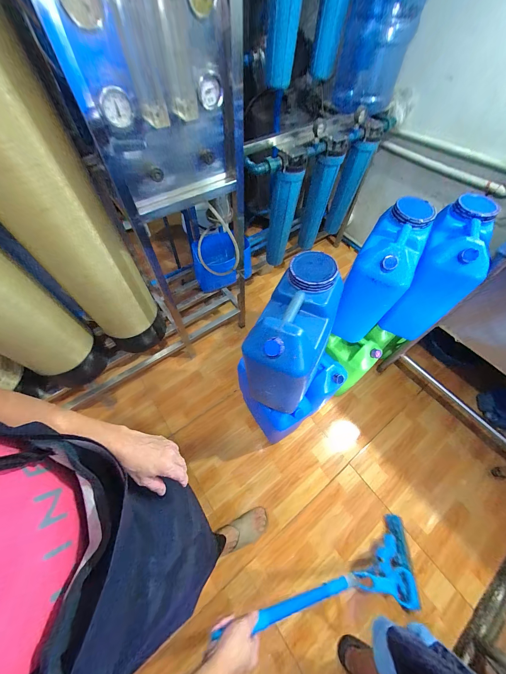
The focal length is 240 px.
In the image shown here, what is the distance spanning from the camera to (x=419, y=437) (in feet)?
4.179

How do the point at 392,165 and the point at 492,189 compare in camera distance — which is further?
the point at 392,165

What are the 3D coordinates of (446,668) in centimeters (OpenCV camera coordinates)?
(35.3, 60.6, 44.2)

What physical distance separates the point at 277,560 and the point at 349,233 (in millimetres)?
2187

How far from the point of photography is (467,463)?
1224 millimetres

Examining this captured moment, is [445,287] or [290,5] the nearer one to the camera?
[445,287]

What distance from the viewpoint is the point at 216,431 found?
4.149ft

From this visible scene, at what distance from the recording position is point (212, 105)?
2.119 feet

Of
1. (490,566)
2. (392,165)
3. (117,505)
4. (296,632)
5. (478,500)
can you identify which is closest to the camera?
(117,505)

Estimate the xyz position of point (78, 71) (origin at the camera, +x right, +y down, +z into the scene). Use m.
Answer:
(-0.334, -0.508, 0.463)

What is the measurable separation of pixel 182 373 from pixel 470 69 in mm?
2035

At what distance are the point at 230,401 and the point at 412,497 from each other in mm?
959

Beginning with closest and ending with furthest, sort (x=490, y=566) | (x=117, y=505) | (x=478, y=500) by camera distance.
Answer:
(x=117, y=505) → (x=490, y=566) → (x=478, y=500)

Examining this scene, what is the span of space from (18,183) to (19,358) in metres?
0.661

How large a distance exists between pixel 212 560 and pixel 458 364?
158.2 centimetres

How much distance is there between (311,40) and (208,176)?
1.332m

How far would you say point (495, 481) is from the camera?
1.174m

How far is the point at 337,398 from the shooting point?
135.2 centimetres

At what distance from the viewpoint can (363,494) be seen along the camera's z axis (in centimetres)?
112.6

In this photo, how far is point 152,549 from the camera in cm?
40.9

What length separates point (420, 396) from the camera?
4.536ft

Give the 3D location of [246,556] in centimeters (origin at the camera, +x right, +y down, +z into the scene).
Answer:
(-2.5, 92.5, 101.6)
